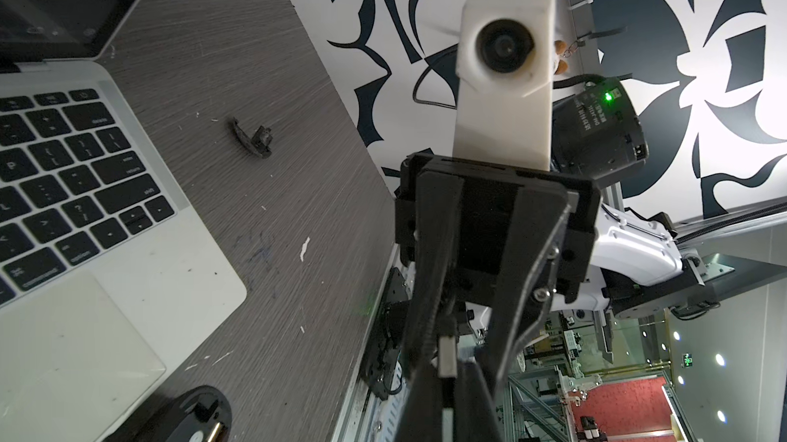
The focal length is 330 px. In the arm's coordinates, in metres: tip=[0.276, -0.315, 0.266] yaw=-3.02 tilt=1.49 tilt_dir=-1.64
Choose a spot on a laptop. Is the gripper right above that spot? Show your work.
Laptop: pixel (100, 284)
Spot straight below the gripper: below the image
Error right in the image ≈ -0.018 m
Error up in the image ≈ 0.097 m
Image right, in the arm's axes = (cos(yaw), sin(yaw)) = (cos(-3.02), sin(-3.02)) = (-0.993, -0.121)
Image up, in the arm's axes = (-sin(yaw), cos(yaw)) = (0.121, -0.993)
Move = error right × image right + error up × image up = -0.018 × (-0.993, -0.121) + 0.097 × (0.121, -0.993) = (0.030, -0.094) m
New position = tip + move = (0.276, -0.315) + (0.030, -0.094) = (0.306, -0.409) m
Distance to move = √(0.030² + (-0.094)²) = 0.099 m
Lined up (within 0.02 m)? 0.099 ≥ 0.02, so no
